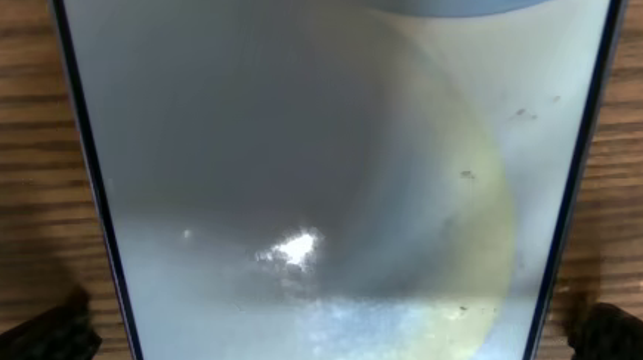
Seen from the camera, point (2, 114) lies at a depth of 0.08 m.
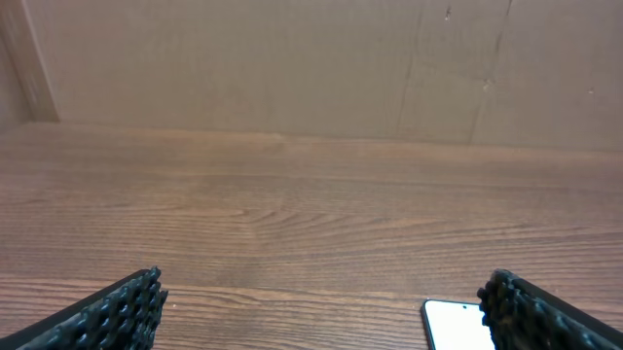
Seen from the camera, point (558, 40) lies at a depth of 0.54 m.
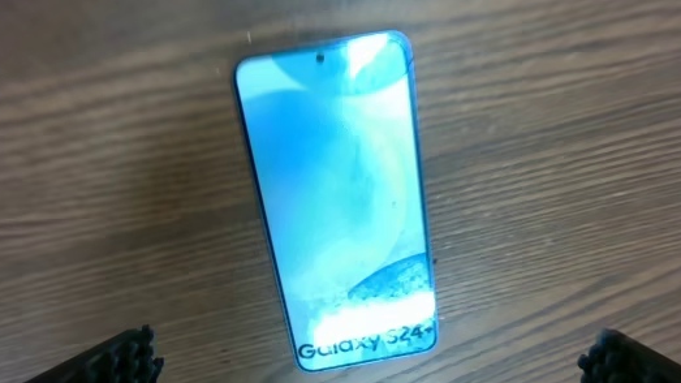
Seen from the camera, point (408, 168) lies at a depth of 0.19 m.
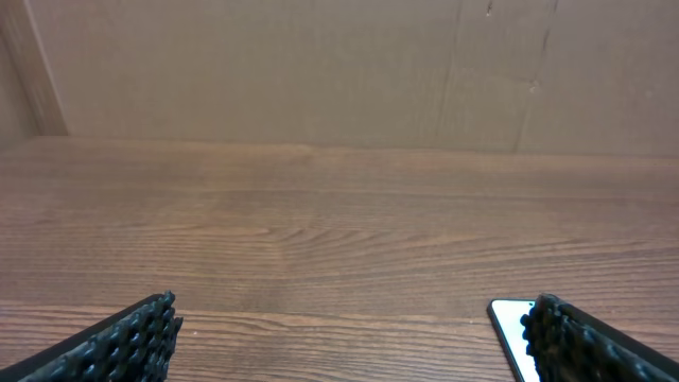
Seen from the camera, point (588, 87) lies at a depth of 0.57 m.
